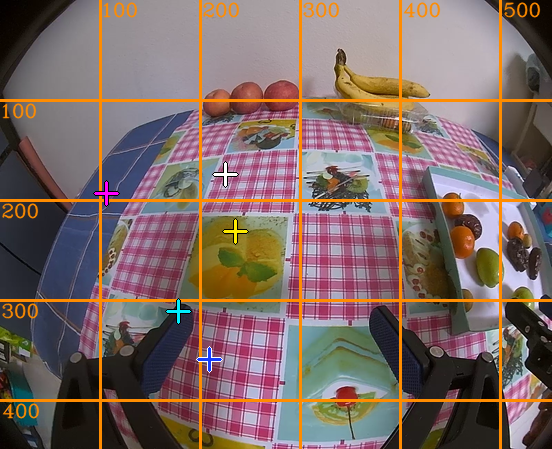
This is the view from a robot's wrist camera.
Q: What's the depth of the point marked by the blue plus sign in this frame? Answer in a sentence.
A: Its depth is about 0.175 meters.
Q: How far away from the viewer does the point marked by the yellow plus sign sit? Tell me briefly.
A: 0.248 meters from the camera.
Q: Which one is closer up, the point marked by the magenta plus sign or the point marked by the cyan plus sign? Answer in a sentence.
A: The point marked by the cyan plus sign is closer.
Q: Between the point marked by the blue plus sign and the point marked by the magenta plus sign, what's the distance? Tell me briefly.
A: Straight line: 0.413 meters.
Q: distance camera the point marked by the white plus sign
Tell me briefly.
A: 0.306 meters from the camera.
